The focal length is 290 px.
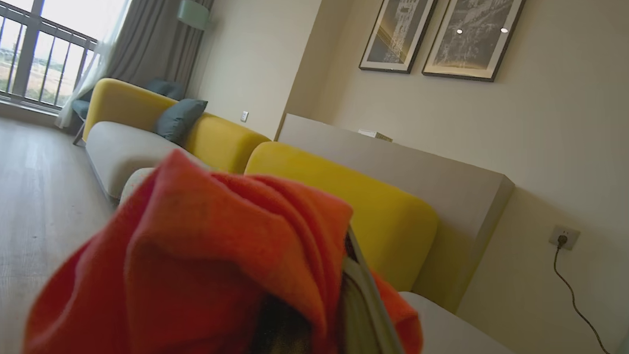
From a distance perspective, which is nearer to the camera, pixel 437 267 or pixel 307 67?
pixel 437 267

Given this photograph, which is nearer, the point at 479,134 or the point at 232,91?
the point at 479,134

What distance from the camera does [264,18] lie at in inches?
91.14

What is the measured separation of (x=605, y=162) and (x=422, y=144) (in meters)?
0.723

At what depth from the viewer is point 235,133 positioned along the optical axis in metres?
1.786

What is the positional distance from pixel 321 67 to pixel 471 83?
3.336 ft

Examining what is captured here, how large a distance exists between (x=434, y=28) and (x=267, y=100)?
45.75 inches

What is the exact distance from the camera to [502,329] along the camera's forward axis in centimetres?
111.3

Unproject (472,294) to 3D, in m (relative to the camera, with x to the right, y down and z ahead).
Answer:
(0.661, 0.492, 1.216)

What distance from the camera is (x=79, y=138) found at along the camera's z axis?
247.3 cm

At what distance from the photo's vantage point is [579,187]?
1.055m

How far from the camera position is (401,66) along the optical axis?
5.528 ft

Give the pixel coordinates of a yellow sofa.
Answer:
(358, 208)

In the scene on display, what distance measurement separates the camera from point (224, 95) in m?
2.551

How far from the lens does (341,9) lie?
1995 mm

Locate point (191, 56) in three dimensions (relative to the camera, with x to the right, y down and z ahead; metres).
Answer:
(-1.287, -1.265, 3.084)

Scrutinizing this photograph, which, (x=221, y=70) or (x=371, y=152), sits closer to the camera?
(x=371, y=152)

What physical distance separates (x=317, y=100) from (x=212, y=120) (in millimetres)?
747
